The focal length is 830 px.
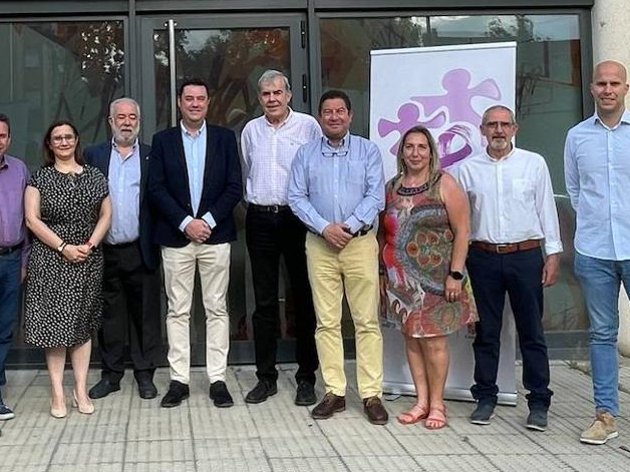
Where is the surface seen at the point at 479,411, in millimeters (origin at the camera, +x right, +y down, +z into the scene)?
(938, 1018, 4964)

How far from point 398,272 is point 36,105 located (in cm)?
314

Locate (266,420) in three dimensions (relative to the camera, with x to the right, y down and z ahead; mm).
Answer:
(-292, 1089, 4897)

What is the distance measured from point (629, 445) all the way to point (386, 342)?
156 cm

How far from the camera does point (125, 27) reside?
20.2 feet

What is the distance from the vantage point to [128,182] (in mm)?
5225

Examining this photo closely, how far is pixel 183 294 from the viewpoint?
518cm

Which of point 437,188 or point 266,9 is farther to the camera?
point 266,9

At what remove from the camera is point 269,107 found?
205 inches

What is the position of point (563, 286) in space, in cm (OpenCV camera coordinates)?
(192, 39, 676)

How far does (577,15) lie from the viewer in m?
6.69

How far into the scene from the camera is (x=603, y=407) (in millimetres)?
4652

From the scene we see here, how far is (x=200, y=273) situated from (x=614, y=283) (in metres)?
2.39

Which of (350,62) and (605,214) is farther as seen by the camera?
(350,62)

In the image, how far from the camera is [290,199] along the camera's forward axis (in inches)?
193

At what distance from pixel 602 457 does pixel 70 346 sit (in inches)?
115

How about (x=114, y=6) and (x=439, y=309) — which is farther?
(x=114, y=6)

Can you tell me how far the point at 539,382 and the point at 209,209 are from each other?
217 centimetres

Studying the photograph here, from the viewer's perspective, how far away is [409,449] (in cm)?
441

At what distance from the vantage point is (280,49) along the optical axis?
635 centimetres

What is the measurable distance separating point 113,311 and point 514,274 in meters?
2.50
